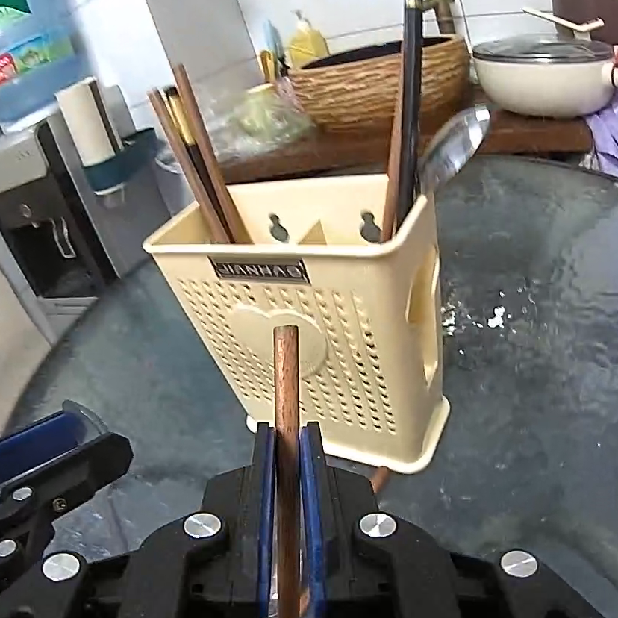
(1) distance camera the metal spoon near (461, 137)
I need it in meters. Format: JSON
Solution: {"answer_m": 0.173}
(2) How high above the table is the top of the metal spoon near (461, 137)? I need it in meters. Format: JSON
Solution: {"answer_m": 0.186}
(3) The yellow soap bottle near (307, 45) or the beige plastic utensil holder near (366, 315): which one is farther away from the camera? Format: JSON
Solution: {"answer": "yellow soap bottle"}
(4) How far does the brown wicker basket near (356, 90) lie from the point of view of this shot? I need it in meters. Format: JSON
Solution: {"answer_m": 0.753}
